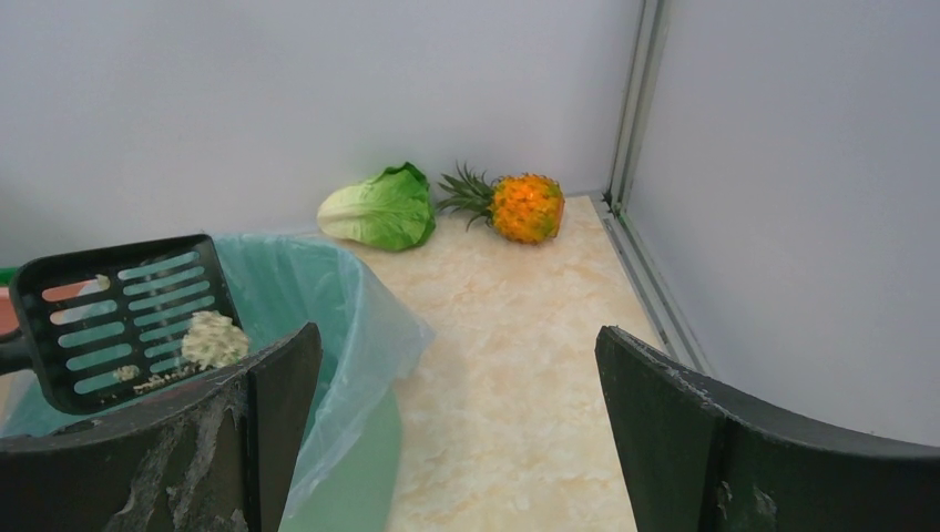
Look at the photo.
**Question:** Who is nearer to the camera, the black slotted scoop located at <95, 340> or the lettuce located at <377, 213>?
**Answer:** black slotted scoop

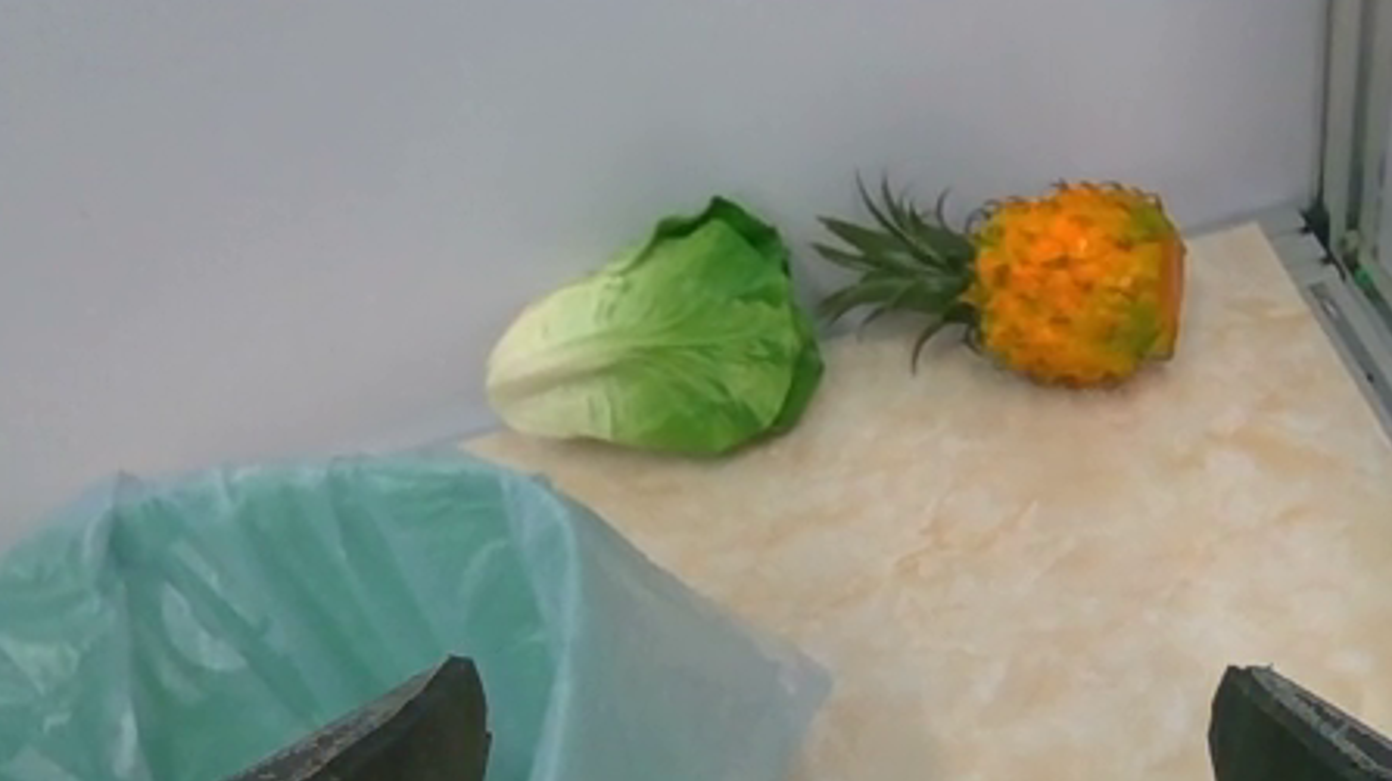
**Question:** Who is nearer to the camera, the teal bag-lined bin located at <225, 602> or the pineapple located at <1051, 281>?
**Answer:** teal bag-lined bin

